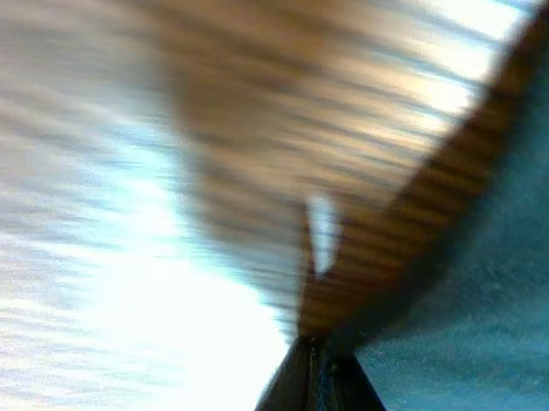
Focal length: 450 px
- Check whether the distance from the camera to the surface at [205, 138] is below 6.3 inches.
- yes
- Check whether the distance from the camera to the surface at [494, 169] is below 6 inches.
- yes
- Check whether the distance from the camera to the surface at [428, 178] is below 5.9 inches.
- yes
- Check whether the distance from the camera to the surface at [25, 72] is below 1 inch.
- no
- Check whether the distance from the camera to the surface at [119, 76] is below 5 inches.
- yes
